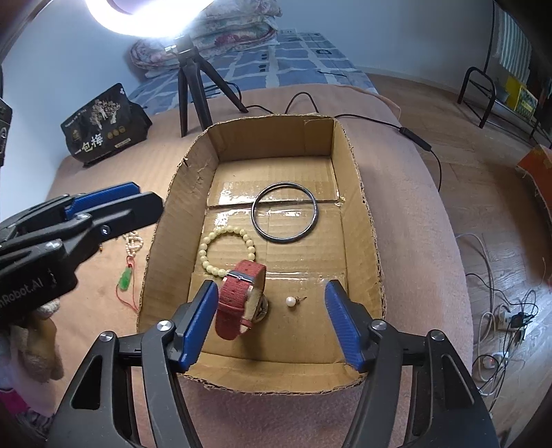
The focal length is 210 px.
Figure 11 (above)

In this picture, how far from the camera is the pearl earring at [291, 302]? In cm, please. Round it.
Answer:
18 cm
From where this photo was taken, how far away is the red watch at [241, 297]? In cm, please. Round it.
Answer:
13 cm
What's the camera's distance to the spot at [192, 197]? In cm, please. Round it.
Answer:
23 cm
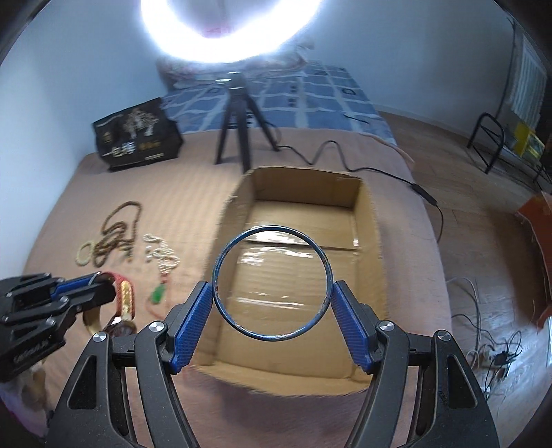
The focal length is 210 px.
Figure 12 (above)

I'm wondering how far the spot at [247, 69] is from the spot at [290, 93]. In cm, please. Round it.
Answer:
35 cm
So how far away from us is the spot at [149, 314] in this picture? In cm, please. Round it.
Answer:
24 cm
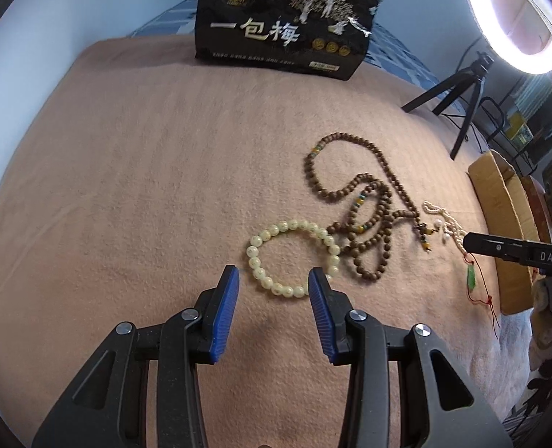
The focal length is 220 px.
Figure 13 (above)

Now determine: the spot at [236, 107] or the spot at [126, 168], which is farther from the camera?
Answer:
the spot at [236, 107]
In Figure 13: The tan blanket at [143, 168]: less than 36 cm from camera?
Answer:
yes
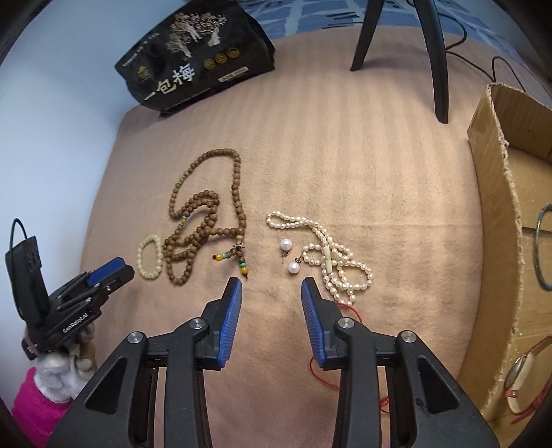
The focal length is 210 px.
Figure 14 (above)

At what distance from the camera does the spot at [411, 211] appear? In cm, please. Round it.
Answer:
13 cm
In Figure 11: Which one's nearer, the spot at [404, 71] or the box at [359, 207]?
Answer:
the box at [359, 207]
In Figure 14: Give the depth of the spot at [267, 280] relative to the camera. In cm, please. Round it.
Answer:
16 cm
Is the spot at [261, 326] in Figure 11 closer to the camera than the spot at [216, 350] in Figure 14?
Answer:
no
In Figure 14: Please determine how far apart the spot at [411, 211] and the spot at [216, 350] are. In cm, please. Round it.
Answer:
15 cm
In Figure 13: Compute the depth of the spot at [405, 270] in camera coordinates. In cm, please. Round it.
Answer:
17 cm
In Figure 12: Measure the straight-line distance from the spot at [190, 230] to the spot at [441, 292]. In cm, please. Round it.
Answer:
40 cm
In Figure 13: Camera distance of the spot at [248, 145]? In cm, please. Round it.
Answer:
19 cm
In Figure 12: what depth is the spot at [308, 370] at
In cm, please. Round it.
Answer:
19 cm
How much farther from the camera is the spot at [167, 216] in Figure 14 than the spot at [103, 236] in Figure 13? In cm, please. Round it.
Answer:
11 cm
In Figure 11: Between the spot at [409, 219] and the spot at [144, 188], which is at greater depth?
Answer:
the spot at [144, 188]
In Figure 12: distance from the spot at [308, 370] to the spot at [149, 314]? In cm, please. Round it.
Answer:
21 cm
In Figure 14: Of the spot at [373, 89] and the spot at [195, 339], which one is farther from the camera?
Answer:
the spot at [373, 89]
